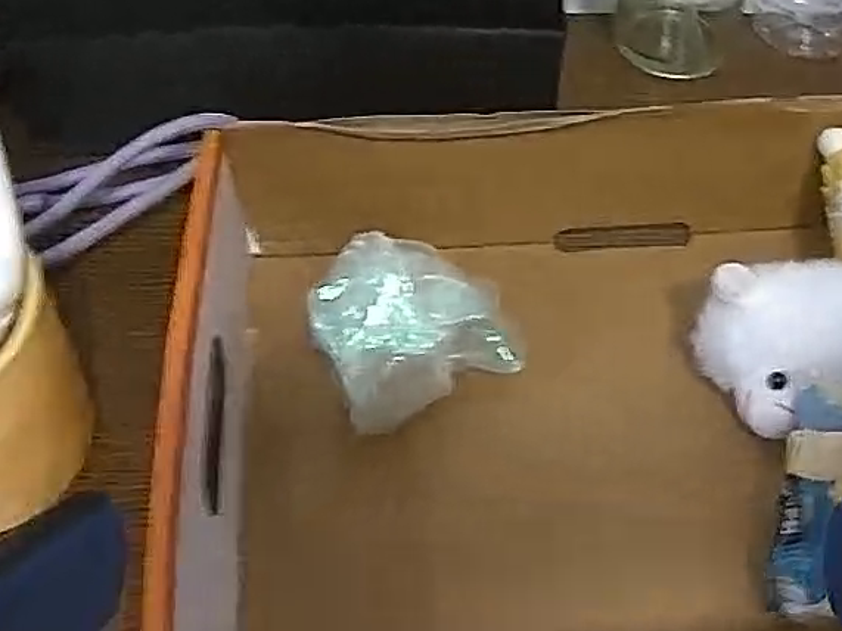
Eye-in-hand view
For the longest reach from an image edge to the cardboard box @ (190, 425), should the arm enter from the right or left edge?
right
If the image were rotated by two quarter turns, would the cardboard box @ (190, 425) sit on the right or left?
right
